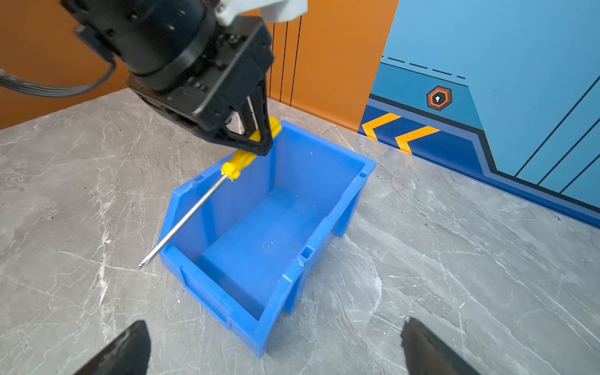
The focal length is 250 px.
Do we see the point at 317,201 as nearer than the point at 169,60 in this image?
No

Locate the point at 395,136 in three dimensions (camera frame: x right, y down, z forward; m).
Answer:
(0.221, -0.114, 0.624)

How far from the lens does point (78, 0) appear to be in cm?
10.7

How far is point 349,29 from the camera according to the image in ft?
1.835

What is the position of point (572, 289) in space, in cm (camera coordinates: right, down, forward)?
(37.2, 13.2, 38.8)

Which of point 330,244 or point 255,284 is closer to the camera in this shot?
point 255,284

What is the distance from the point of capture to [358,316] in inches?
12.18

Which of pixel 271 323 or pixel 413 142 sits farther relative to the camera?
pixel 413 142

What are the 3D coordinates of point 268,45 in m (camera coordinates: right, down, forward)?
(-0.019, -0.079, 0.148)

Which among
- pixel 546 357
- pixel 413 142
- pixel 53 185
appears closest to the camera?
pixel 546 357

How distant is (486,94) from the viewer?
503 mm

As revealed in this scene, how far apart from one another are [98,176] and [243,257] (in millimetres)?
298

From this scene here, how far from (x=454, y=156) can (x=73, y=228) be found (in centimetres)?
70.9

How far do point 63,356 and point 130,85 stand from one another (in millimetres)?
263

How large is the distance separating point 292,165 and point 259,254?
0.472ft

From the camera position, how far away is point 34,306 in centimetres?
25.5

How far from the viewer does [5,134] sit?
45.2cm

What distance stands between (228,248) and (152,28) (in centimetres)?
27.2

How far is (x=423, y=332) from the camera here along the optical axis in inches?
3.43

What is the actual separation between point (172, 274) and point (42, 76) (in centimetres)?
59.8

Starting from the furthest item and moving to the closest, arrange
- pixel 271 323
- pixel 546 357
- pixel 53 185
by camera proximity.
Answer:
pixel 53 185
pixel 546 357
pixel 271 323

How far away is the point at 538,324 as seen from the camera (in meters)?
0.342

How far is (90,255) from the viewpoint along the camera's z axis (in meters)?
0.306
